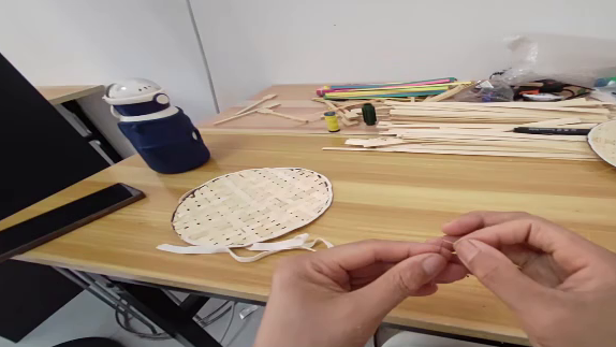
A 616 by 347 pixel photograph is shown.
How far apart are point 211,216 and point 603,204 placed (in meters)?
0.470

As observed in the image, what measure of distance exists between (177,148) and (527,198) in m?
0.516

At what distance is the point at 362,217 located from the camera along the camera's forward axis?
400 mm

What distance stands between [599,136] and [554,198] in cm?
18.6

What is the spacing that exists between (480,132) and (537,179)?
0.156 metres

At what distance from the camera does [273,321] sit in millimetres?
173

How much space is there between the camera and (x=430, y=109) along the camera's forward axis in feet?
1.905

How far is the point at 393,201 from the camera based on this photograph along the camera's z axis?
412mm

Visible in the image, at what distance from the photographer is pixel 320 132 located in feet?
2.212

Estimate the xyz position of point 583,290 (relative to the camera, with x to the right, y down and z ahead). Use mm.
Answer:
(119, 68, 126)

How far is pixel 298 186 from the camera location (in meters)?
0.498

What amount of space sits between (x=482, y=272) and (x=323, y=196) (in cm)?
31.7

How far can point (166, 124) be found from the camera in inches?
22.13

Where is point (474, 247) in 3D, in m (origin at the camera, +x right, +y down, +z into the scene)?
(0.085, 0.051, 0.162)

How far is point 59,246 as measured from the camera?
49.8 cm

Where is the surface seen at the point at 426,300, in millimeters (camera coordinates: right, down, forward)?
(100, 143, 276)

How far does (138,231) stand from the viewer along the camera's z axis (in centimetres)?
48.1
